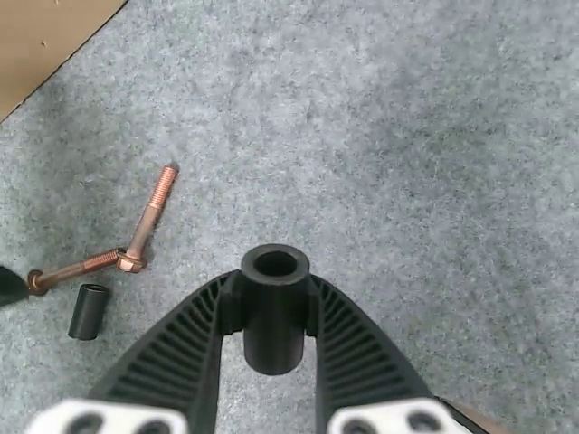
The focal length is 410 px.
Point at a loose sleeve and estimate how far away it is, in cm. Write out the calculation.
Pixel: (87, 310)
Opposite edges: (81, 340), (96, 283)
Apparent span = √((96 − 81)² + (340 − 283)²) = 59 px
True span ≈ 3.8 cm
Depth = focal length × true span / apparent span = 410 × 3.8 / 59 = 26.4 cm
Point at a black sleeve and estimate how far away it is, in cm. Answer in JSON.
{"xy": [273, 344], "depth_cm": 12.5}
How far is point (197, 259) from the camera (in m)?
0.271
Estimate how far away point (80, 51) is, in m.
0.309
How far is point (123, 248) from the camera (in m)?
0.284
